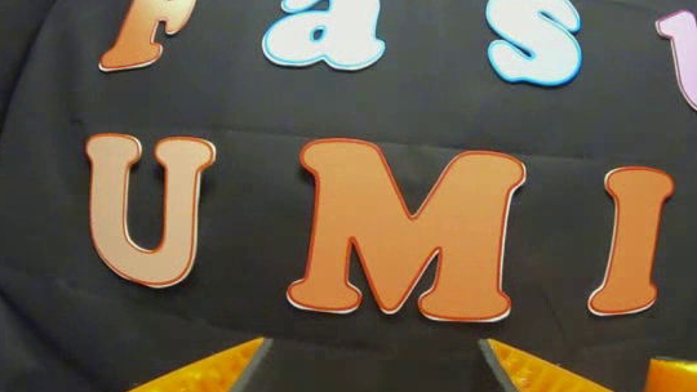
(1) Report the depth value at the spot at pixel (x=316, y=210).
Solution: About 68.0 centimeters.
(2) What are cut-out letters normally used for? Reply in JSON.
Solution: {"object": "cut-out letters", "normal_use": "spelling out words on a display or decoration"}
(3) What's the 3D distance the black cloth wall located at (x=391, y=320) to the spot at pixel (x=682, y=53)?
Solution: Approximately 89.6 centimeters.
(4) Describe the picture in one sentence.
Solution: Colourful cut-out letters, including an orange M and I and a tan U, are spread over a dark, slightly creased backdrop, with yellow-orange gripper tips at the bottom edge.
